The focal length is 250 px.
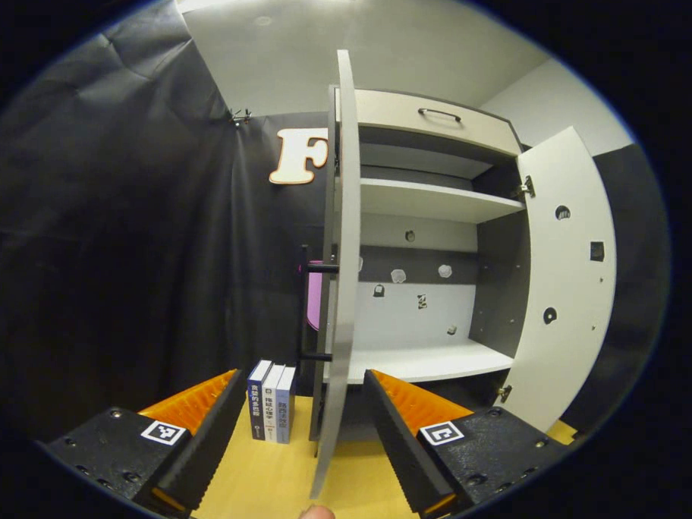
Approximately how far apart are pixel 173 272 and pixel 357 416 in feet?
2.240

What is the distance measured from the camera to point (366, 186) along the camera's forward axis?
1.511ft

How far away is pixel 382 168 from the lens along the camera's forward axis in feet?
2.381

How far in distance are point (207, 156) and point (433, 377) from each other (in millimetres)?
953

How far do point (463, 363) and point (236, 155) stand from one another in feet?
3.772

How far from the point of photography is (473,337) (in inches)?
28.41

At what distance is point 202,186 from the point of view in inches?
25.36

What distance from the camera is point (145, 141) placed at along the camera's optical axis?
0.314 meters

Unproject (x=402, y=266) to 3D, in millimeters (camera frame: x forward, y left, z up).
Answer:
(748, -178, -25)

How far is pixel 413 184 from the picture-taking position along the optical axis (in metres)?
0.454

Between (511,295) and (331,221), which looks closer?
(331,221)

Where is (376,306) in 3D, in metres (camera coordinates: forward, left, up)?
(0.737, -0.098, -0.162)

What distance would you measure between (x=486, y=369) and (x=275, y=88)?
1807 mm

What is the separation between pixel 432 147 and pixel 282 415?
0.882 metres

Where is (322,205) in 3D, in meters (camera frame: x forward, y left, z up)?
(0.887, 0.082, 0.231)

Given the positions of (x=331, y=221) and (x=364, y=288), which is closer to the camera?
(x=331, y=221)

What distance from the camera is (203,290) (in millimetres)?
683

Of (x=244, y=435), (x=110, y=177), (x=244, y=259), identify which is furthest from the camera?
(x=244, y=259)

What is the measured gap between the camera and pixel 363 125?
0.461m

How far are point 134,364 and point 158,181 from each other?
0.488 meters

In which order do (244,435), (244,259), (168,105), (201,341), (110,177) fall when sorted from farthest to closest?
1. (244,259)
2. (201,341)
3. (244,435)
4. (168,105)
5. (110,177)

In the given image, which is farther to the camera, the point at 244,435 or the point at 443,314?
the point at 443,314

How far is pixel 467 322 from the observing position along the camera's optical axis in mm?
757
